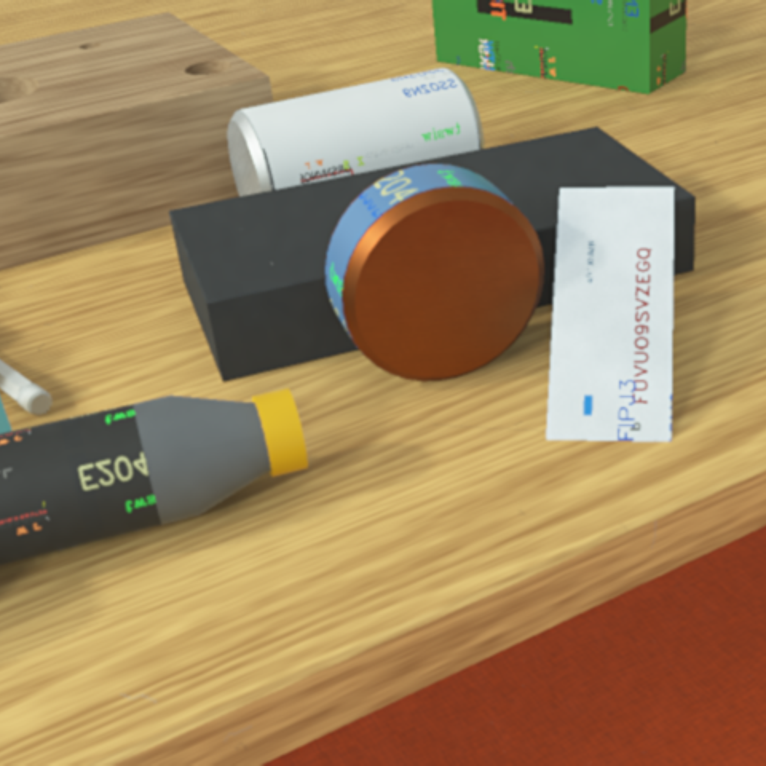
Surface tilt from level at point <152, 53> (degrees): 0
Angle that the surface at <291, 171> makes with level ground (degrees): 73
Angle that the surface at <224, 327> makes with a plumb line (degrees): 0
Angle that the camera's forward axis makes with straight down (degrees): 59
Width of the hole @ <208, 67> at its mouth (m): 0.026
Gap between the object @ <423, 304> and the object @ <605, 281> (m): 0.005
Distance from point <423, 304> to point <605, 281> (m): 0.074
